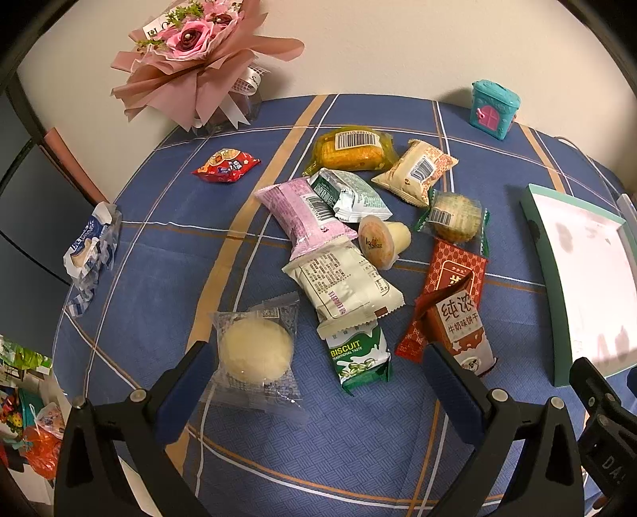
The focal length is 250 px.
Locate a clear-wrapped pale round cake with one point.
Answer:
(254, 350)

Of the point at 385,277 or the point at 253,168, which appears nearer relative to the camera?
the point at 385,277

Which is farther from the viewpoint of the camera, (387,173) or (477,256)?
(387,173)

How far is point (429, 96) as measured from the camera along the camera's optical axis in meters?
0.352

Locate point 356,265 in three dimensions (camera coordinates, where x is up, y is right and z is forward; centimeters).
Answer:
(0.6, 2.9, 18.0)

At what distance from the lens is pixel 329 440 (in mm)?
158

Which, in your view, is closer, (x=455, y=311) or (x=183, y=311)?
(x=455, y=311)

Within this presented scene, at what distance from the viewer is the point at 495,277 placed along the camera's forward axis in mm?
191

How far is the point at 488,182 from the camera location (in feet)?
0.793

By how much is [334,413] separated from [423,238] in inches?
7.01

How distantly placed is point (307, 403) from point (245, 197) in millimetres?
246

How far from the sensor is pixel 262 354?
16.5cm

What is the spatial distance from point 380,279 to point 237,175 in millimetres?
250

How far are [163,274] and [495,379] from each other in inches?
14.62

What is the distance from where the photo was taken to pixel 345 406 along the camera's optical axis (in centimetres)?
16.9

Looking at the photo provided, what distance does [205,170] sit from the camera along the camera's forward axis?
287 millimetres

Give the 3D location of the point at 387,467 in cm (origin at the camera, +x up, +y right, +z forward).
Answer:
(-14.9, 5.4, 13.8)

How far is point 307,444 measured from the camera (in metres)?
0.158
